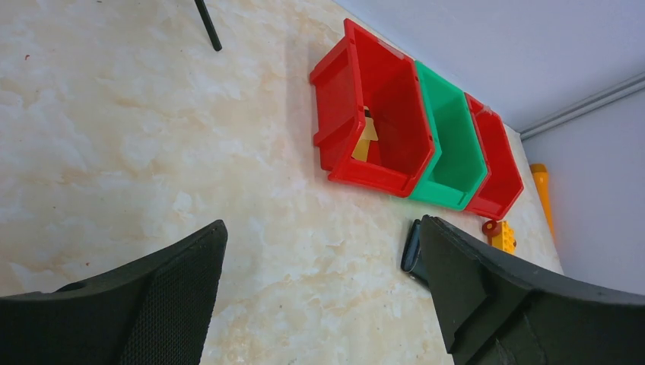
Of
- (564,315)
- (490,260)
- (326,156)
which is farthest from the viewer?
(326,156)

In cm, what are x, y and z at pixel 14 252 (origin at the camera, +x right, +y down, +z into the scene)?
(-18.4, 4.1, 19.1)

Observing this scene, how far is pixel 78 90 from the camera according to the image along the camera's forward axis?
243 mm

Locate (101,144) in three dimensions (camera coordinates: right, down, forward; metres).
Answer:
(-0.167, -0.028, 0.240)

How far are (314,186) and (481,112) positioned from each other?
356 millimetres

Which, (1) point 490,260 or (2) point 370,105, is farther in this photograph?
(2) point 370,105

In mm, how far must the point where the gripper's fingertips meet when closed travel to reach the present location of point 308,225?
184

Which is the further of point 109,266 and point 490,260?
point 109,266

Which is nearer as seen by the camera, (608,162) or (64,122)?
(64,122)

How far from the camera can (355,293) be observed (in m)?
0.34

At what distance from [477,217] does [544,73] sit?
39.0 centimetres

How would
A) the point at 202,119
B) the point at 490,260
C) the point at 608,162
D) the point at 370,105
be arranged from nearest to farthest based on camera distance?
1. the point at 490,260
2. the point at 202,119
3. the point at 370,105
4. the point at 608,162

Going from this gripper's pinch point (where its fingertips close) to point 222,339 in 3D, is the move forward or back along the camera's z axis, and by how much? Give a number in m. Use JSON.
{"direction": "forward", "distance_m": 0.095}

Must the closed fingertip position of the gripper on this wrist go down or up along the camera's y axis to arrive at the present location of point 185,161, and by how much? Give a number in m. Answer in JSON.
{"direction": "up", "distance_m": 0.037}

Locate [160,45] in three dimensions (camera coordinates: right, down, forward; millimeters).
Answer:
(-154, -127, 300)

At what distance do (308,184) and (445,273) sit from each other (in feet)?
0.79

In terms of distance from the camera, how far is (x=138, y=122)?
262mm

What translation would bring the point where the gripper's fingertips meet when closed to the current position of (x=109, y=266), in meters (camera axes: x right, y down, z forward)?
(-0.146, 0.037, 0.067)

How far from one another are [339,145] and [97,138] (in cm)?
21.0

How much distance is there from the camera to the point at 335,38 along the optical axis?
483 millimetres

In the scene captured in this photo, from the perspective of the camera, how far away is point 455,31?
23.42 inches

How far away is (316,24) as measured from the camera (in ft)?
1.53

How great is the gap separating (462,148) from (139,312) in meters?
0.48

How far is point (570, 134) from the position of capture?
0.82 m

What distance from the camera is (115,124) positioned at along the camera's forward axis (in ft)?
0.82

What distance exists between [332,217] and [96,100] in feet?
0.76

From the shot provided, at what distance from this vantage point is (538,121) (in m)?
0.86
